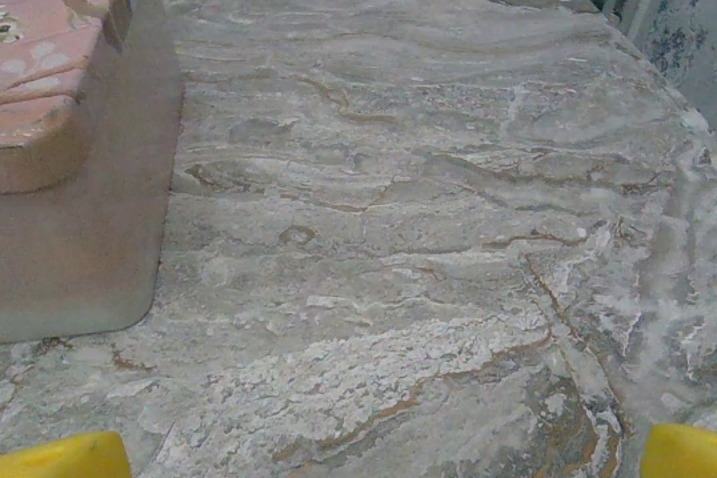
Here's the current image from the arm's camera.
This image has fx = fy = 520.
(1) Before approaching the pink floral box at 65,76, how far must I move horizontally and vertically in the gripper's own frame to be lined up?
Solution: 8.8 centimetres left, then 5.6 centimetres up
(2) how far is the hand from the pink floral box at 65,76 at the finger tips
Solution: ~13.3 centimetres
